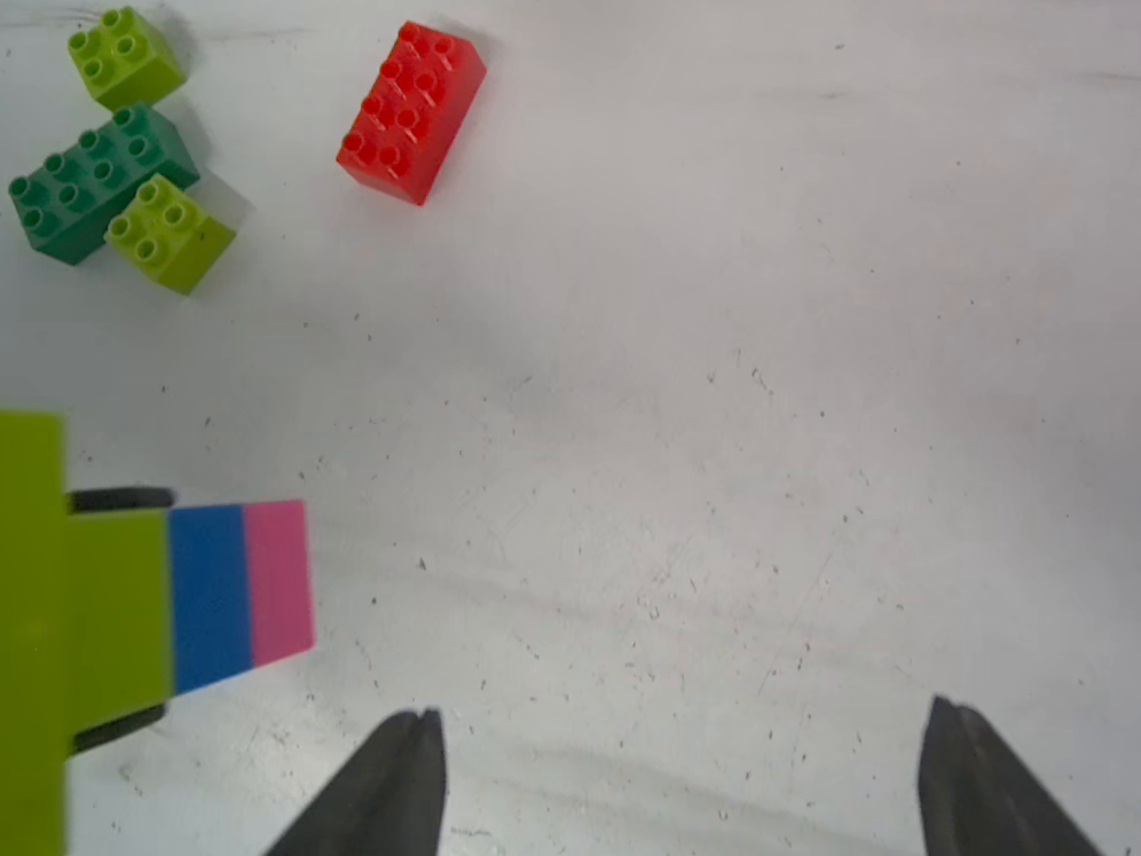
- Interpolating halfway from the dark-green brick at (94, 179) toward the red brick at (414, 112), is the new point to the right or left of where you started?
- Right
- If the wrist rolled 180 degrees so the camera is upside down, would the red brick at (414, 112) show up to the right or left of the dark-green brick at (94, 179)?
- Left
